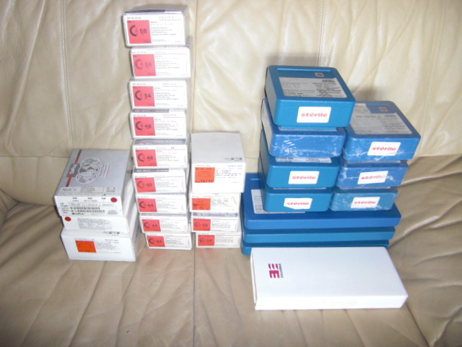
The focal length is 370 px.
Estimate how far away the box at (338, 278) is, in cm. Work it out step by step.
Endpoints: (251, 279), (399, 277)
Real size: about 29.5 cm
Size in the image = sqrt((399 - 251)^2 + (279 - 277)^2) = 148 px
Distance = focal length * real size / size in the image = 370 * 29.5 / 148 = 73.8 cm
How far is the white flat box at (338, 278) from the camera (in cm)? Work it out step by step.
Endpoints: (251, 279), (399, 277)
Real size: about 29.5 cm
Size in the image = sqrt((399 - 251)^2 + (279 - 277)^2) = 148 px
Distance = focal length * real size / size in the image = 370 * 29.5 / 148 = 73.8 cm
